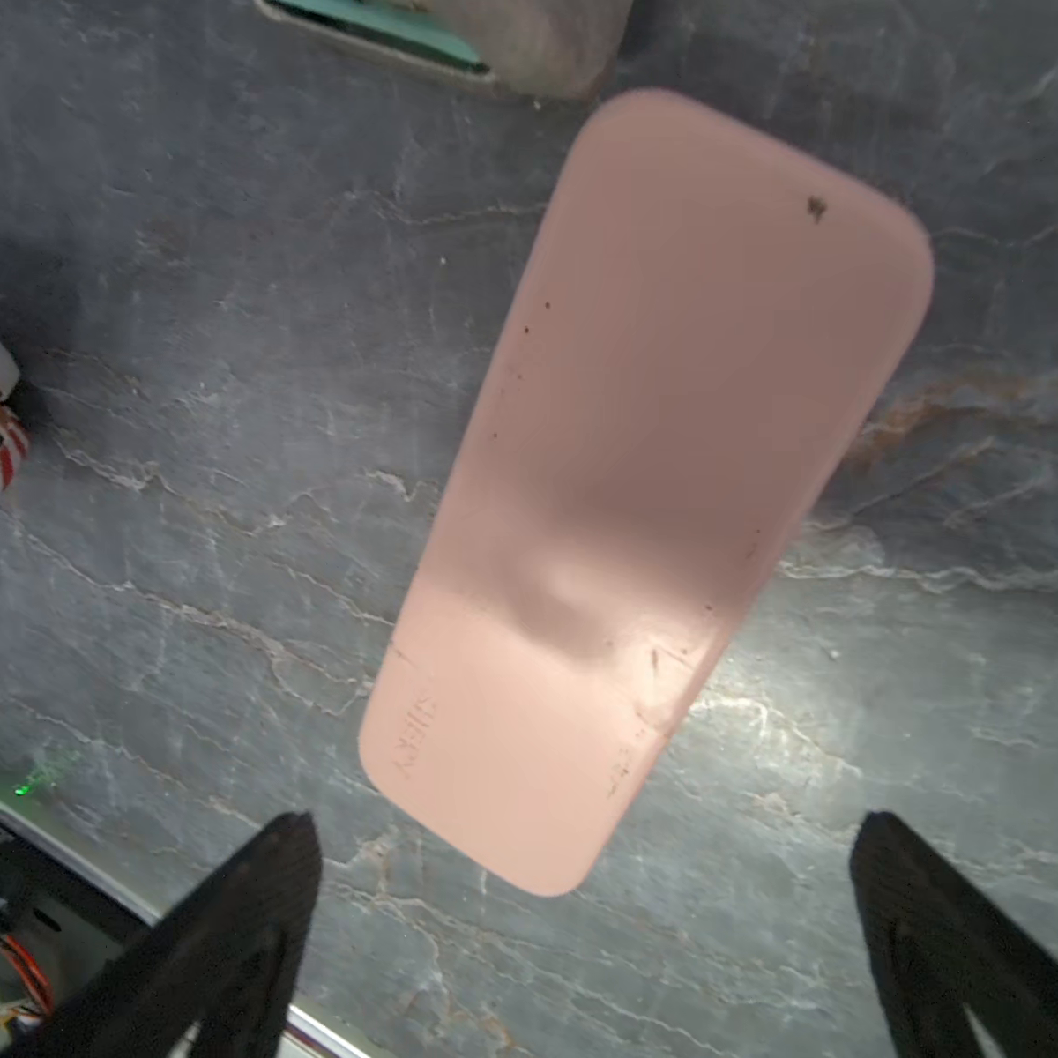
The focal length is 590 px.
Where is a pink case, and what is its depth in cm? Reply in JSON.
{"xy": [718, 310], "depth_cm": 9.9}
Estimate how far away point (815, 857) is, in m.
0.159
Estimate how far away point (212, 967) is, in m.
0.071
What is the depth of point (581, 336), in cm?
10.6
